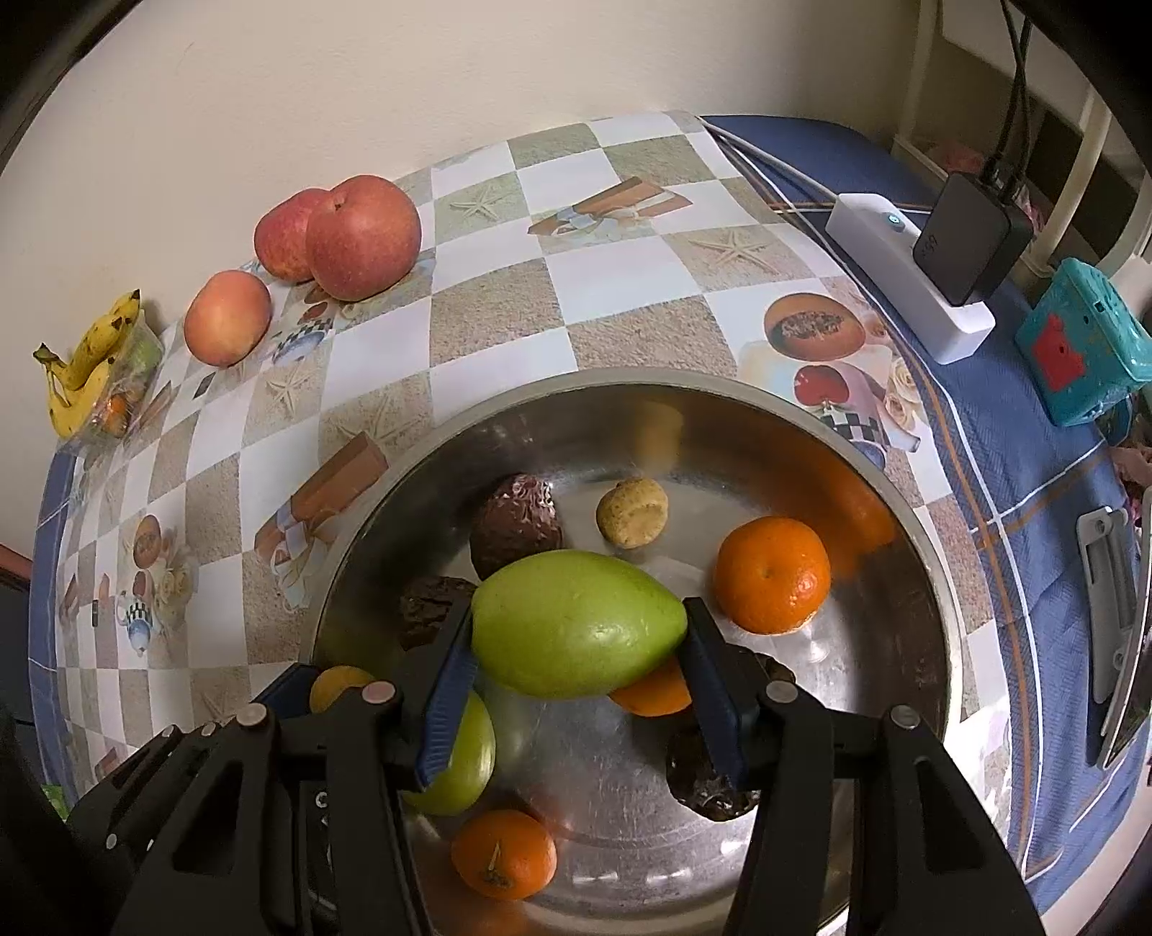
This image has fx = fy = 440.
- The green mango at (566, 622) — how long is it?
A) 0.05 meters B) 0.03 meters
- A) 0.05 meters
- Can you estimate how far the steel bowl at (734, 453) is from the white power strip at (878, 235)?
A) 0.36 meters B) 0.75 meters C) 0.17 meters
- C) 0.17 meters
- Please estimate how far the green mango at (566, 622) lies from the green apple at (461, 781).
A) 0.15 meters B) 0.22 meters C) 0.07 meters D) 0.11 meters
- C) 0.07 meters
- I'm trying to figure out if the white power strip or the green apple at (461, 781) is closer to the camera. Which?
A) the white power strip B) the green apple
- B) the green apple
